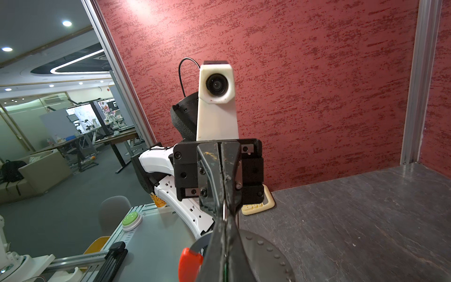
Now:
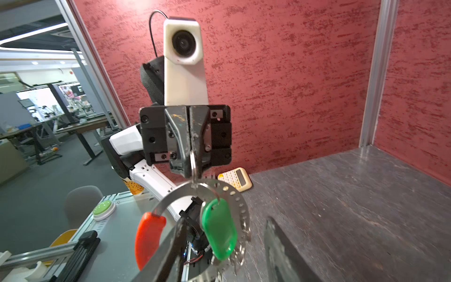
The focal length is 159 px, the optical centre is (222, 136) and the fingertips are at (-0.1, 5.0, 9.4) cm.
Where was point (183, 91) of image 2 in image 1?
[215, 127]
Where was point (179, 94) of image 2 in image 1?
[210, 129]
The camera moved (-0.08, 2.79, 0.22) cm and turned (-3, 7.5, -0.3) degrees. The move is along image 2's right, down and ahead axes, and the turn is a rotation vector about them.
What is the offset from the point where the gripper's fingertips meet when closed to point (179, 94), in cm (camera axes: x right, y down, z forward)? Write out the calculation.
In image 1: (210, 129)
Lens distortion: small
Corrected for the turn = (210, 129) rotated by (3, -7.5, 0.3) degrees = (189, 120)
Parallax in y = 120 - 94 = 26 px
Pixels from centre = 120 - 136 = -16 px
Depth = (focal length * move down - pixels from centre * move ahead) / parallax = (159 * 2.79 - (-16) * 0.22) / 26 = (443.61 - (-3.52)) / 26 = 447.13 / 26 = 17.2 cm
Right of the camera ~ -4.7 cm
Down from the camera ~ -4.3 cm
Offset = (right, down, depth) - fingertips = (-4.7, -4.3, 17.2) - (-0.1, 5.0, 9.4) = (-4.6, -9.3, 7.8) cm
Would closing now pinch that exact spot? no
